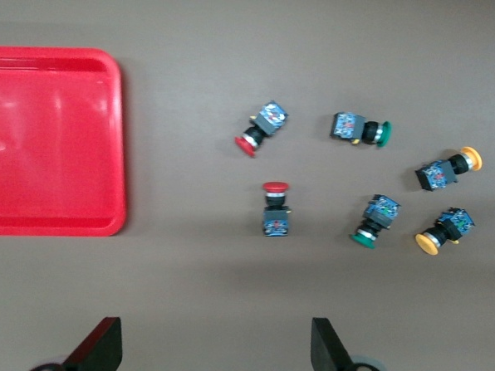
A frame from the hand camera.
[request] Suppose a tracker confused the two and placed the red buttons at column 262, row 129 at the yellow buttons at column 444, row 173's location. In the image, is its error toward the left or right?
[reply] Right.
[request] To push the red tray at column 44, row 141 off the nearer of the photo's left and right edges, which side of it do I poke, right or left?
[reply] Right.
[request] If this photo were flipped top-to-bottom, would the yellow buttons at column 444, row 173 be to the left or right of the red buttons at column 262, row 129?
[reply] Right.
